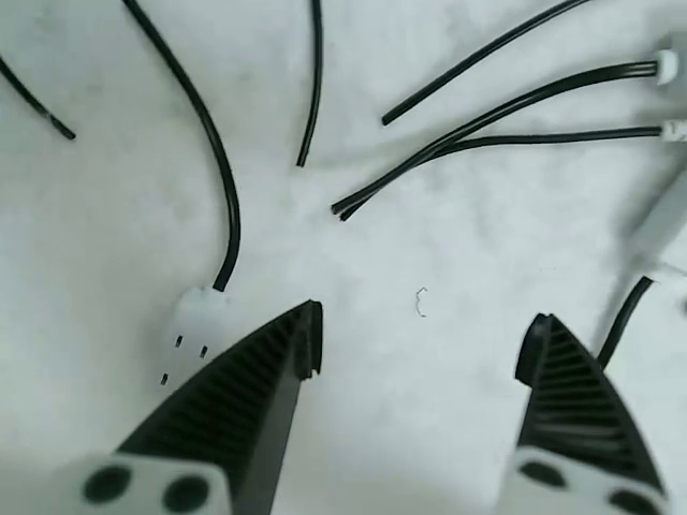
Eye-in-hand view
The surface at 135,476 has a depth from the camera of 73 millimetres.
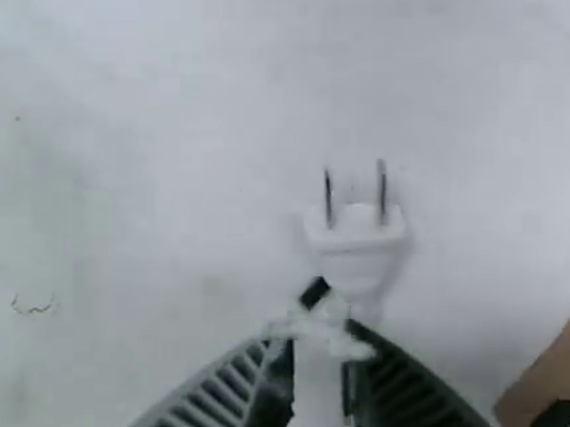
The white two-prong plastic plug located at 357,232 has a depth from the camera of 155 millimetres.
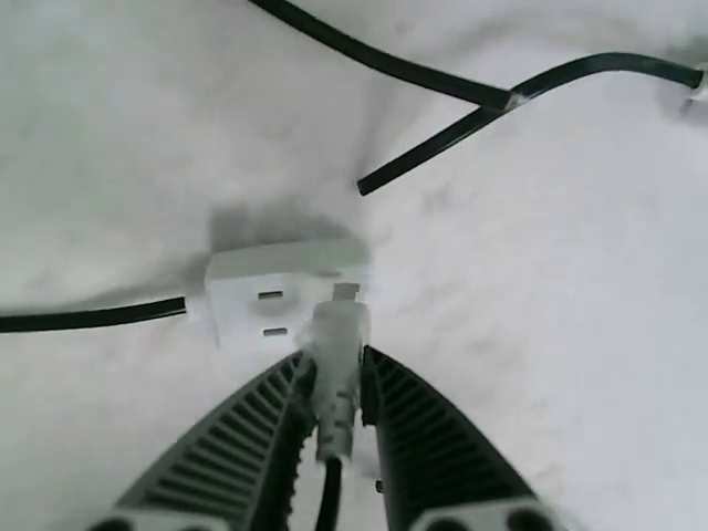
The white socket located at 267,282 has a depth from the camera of 149 millimetres.
